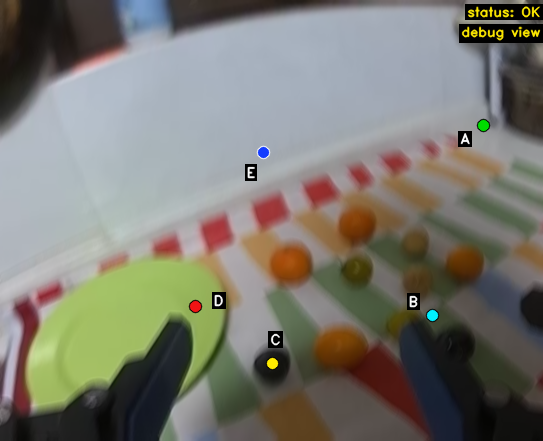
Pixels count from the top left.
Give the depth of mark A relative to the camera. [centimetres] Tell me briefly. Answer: I'd say 60.4 centimetres.
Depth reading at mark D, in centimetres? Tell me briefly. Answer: It's roughly 32.1 centimetres from the lens.
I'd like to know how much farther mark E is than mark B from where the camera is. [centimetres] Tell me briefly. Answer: About 19.4 centimetres further away.
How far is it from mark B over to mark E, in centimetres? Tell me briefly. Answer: Close to 29.3 centimetres.
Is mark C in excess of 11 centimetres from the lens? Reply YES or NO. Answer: YES
